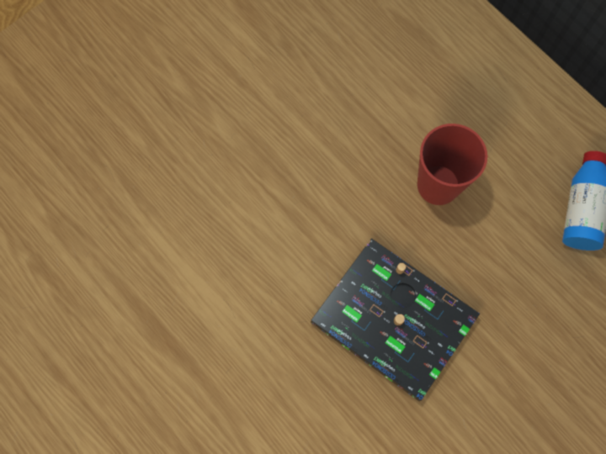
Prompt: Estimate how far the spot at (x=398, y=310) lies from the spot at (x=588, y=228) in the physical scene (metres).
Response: 0.254 m

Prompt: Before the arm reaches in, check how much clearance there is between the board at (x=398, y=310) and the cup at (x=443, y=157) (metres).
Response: 0.086 m

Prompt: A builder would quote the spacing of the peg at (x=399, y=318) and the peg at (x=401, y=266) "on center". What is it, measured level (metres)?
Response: 0.064 m

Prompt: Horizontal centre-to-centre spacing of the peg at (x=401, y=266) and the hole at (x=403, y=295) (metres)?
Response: 0.032 m

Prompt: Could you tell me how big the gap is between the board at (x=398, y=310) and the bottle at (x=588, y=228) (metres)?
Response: 0.143 m

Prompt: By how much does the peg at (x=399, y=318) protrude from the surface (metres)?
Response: 0.015 m

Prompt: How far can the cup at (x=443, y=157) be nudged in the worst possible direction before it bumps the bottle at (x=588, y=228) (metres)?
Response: 0.132 m

